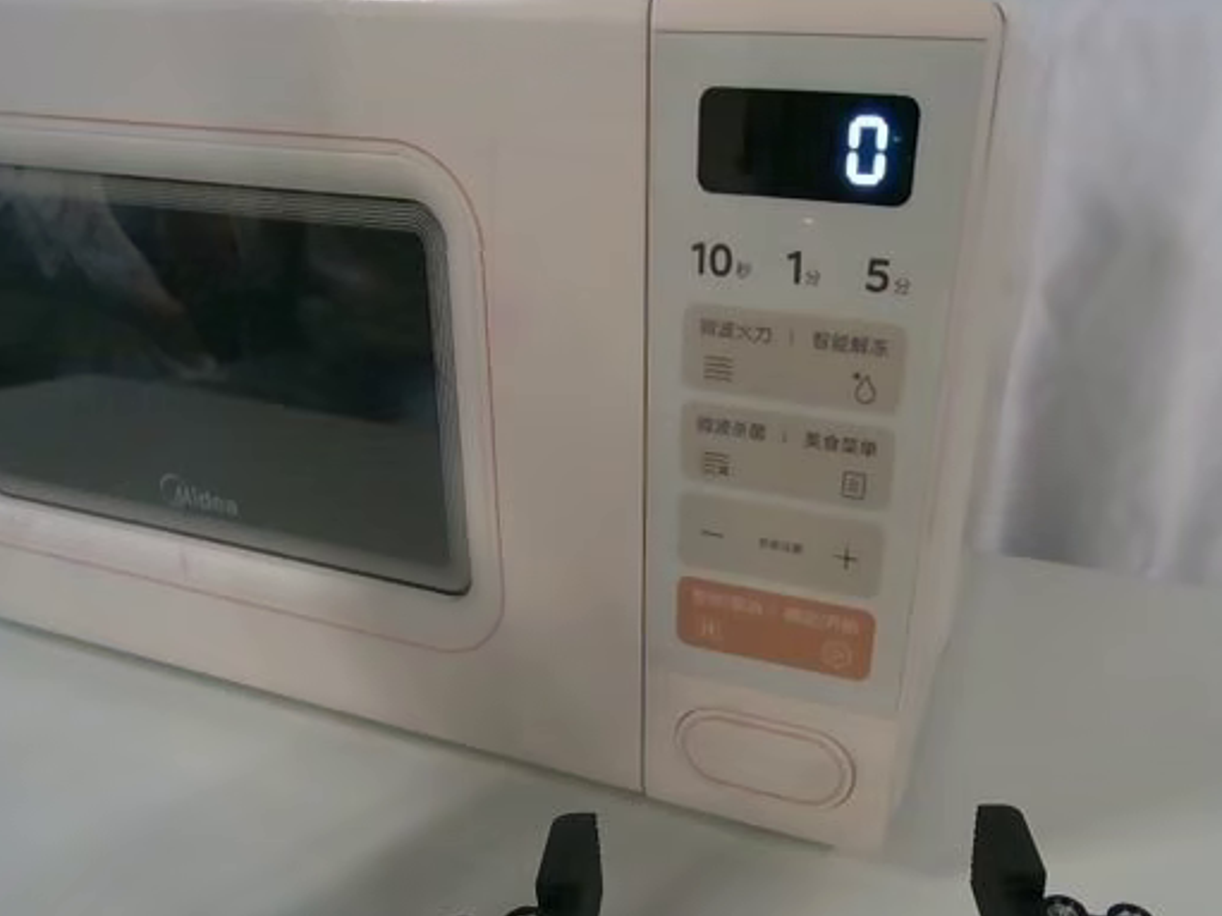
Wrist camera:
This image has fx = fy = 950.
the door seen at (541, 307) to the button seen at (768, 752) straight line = 0.147 m
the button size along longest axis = 0.057 m
